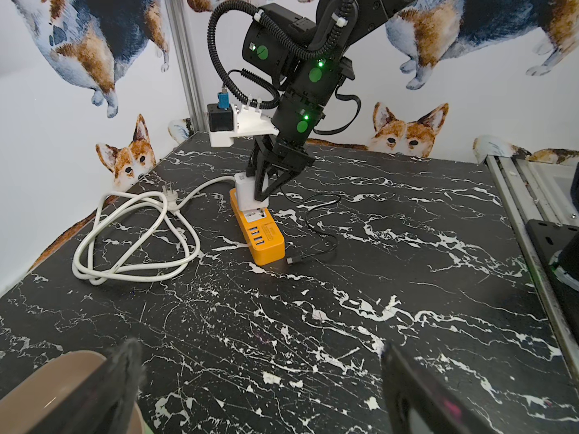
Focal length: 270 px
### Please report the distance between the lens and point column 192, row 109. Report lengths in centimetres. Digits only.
76.3

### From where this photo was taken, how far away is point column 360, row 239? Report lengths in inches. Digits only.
18.1

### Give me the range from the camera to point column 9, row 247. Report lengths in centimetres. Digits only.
39.9

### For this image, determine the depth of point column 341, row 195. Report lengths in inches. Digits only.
21.3

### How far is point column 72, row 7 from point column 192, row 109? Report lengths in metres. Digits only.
0.352

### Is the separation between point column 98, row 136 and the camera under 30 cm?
nope

